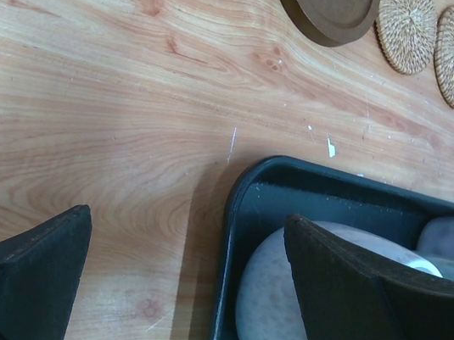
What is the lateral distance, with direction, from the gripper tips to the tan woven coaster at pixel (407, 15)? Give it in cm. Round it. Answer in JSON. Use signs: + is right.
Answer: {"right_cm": 19}
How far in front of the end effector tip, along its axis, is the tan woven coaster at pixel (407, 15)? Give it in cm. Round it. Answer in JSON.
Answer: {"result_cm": 21}
